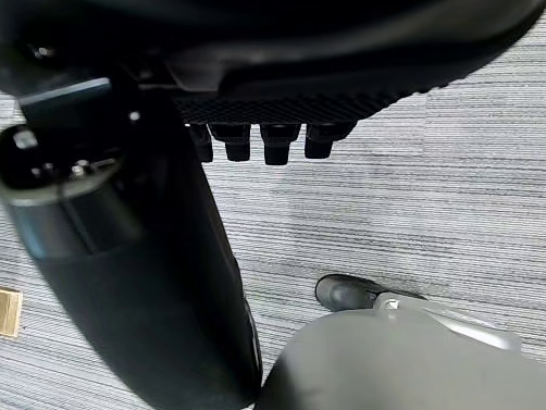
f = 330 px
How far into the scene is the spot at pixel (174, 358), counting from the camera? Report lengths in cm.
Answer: about 6.3 cm
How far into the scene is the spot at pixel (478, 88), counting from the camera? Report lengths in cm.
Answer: about 58.7 cm
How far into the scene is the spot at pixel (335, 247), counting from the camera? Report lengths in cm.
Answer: about 59.8 cm
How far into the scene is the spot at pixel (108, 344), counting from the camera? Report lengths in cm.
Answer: about 5.9 cm
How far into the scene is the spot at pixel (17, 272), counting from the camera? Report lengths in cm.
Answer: about 74.0 cm
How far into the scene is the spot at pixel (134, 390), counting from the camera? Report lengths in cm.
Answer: about 6.6 cm
